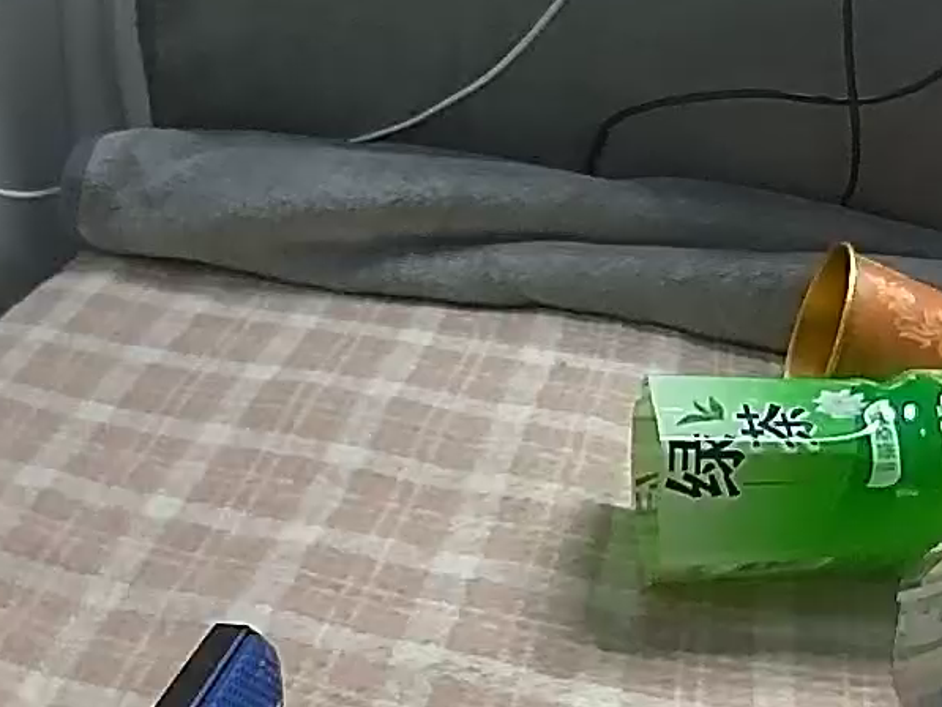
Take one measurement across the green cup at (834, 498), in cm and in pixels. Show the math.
Real size ≈ 5.6 cm
Edge pixels: (832, 377), (836, 568)
Size in the image = sqrt((836 - 832)^2 + (568 - 377)^2) = 191 px
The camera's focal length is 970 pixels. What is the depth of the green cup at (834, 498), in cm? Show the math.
Depth = focal length * real size / size in the image = 970 * 5.6 / 191 = 28.4 cm
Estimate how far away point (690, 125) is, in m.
0.404
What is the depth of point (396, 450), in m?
0.318
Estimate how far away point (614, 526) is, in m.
0.305
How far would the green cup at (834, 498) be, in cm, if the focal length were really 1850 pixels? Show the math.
Depth = focal length * real size / size in the image = 1850 * 5.6 / 191 = 54.2 cm
